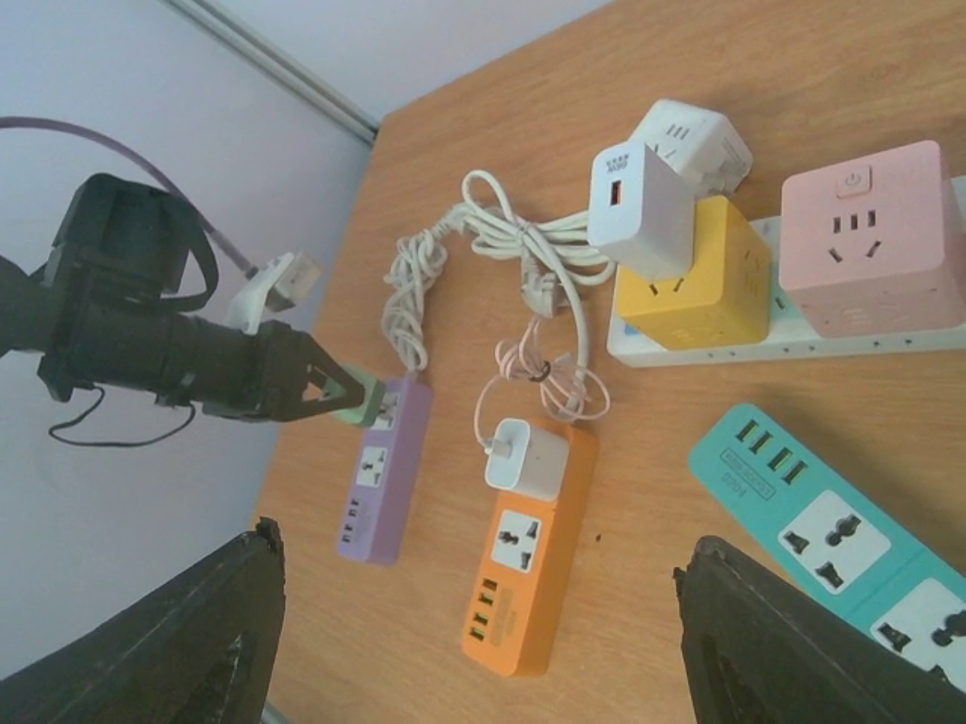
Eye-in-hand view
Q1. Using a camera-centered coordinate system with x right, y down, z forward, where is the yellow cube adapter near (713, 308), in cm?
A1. [11.2, -2.3, 28.2]

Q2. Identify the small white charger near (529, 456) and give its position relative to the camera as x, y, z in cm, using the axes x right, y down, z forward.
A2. [3.0, 5.8, 34.9]

